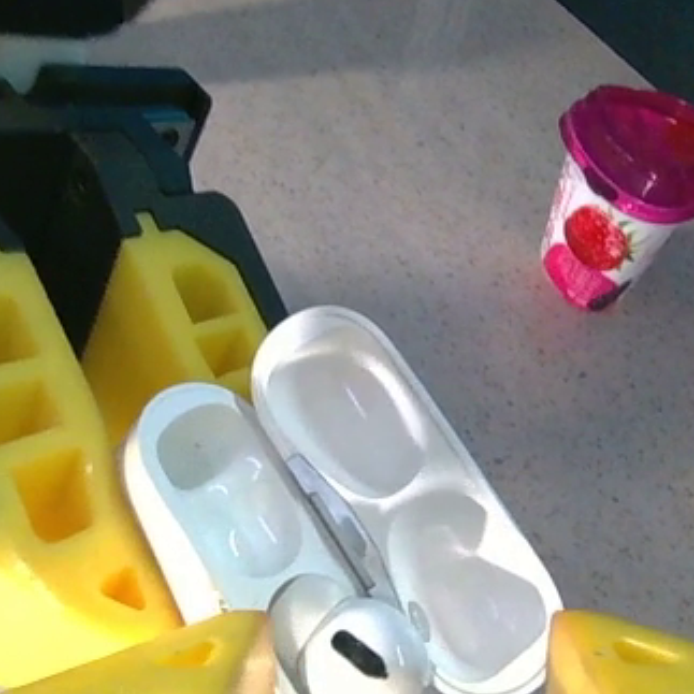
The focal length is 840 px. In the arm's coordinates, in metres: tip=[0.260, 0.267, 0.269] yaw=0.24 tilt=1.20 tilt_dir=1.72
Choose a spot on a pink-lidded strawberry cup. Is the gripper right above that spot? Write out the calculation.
Pink-lidded strawberry cup: at (645, 170)
Going straight down, the gripper lands at: (399, 672)
Offset right in the image ≈ 0.160 m
Offset up in the image ≈ 0.320 m
Image right, in the arm's axes = (cos(yaw), sin(yaw)) = (cos(0.24), sin(0.24)) = (0.971, 0.238)
Image up, in the arm's axes = (-sin(yaw), cos(yaw)) = (-0.238, 0.971)
Move = offset right × image right + offset up × image up = 0.160 × (0.971, 0.238) + 0.320 × (-0.238, 0.971) = (0.079, 0.349) m
Target = tip + move = (0.260, 0.267) + (0.079, 0.349) = (0.339, 0.616) m
Distance to move = √(0.079² + 0.349²) = 0.358 m
Lined up (within 0.02 m)? 0.358 ≥ 0.02, so no
